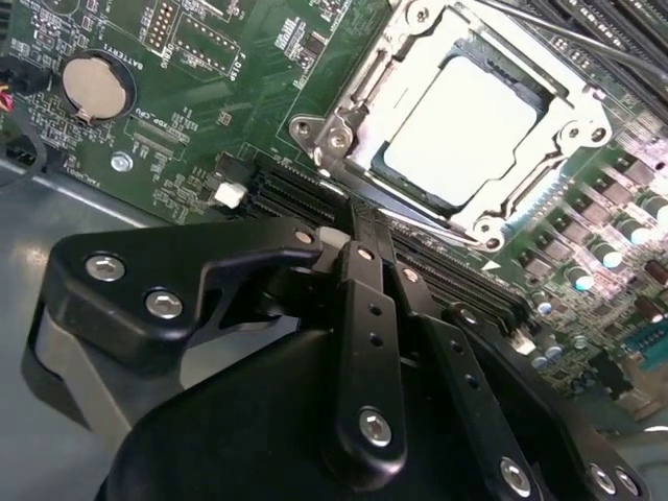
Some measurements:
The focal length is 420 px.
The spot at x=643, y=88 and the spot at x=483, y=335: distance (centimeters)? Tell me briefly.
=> The spot at x=643, y=88 and the spot at x=483, y=335 are 10.8 centimeters apart.
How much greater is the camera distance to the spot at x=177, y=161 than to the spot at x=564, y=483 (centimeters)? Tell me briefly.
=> Measured from the camera, the spot at x=177, y=161 sits behind the spot at x=564, y=483 by 7.7 centimeters.
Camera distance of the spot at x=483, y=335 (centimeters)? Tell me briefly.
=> From the lens, the spot at x=483, y=335 is about 11.1 centimeters away.
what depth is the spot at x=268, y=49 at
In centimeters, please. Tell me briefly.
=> The z-distance from the camera to the spot at x=268, y=49 is 13.5 centimeters.
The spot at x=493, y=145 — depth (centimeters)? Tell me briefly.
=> The estimated depth of the spot at x=493, y=145 from the camera is 14.6 centimeters.
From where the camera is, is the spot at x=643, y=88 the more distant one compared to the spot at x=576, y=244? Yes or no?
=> No.
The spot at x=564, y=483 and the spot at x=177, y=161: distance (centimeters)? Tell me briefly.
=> The distance separating the spot at x=564, y=483 and the spot at x=177, y=161 is roughly 15.0 centimeters.
